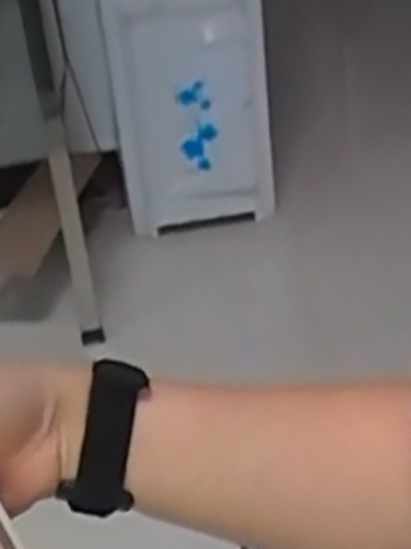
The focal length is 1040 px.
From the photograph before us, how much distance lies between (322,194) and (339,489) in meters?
1.539

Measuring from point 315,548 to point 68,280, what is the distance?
1.345m

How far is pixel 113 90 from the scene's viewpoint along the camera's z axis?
6.221 feet

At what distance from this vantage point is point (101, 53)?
186.8 cm

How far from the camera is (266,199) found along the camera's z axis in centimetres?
191.5

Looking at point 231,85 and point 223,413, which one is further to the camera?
point 231,85

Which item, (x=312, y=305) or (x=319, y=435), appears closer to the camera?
(x=319, y=435)

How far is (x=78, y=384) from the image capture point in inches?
17.86

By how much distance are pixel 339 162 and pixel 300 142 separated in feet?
0.308

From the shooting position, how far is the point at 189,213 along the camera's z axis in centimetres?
191.7

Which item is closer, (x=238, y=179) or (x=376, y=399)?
(x=376, y=399)

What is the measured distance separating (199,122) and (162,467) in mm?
1424

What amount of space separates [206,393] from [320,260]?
59.26 inches

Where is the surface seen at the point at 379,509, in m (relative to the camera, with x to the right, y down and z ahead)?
(0.078, 0.105, 0.461)

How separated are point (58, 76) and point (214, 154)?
1.027 ft

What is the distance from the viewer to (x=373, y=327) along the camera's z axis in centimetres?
196.0

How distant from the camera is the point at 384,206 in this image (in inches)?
79.22

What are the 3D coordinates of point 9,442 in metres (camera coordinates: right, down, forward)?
(-0.083, 0.071, 0.433)

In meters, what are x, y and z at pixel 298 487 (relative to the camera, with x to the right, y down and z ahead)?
(0.042, 0.096, 0.461)

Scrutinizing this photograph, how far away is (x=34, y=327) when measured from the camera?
68.88 inches

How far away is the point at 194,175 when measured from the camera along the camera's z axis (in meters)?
1.950
